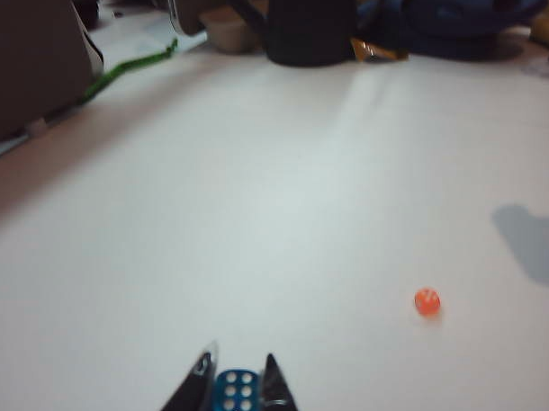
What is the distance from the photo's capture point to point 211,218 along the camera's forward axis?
1.159ft

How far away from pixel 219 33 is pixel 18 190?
41.7 centimetres

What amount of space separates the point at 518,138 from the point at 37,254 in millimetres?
465

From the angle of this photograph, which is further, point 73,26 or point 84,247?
point 73,26

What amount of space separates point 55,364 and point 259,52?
22.68 inches

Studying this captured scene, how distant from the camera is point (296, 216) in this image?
349mm

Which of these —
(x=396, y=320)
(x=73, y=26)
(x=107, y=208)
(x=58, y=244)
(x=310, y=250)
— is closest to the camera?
(x=396, y=320)

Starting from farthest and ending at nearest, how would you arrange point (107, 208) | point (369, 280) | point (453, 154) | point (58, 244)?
point (453, 154), point (107, 208), point (58, 244), point (369, 280)

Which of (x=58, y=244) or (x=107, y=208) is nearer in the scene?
(x=58, y=244)

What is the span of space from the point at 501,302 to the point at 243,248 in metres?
0.183

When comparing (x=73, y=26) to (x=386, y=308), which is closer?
(x=386, y=308)

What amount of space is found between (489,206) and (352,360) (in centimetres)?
19.1

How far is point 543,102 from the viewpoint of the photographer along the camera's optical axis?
1.592ft

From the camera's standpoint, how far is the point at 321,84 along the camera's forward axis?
57.0 cm

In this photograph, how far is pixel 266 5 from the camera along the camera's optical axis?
674 millimetres

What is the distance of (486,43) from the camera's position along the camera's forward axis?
597 mm

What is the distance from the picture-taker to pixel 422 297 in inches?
10.25

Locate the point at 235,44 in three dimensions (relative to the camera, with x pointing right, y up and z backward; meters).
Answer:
(-0.065, 0.268, -0.683)

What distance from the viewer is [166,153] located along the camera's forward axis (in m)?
0.446

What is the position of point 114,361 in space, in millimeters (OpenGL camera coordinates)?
(-97, -95, -250)

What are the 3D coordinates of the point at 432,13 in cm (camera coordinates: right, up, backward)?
(22.3, 27.3, -58.1)

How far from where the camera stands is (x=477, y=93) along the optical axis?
515mm

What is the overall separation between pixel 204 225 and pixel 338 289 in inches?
5.05
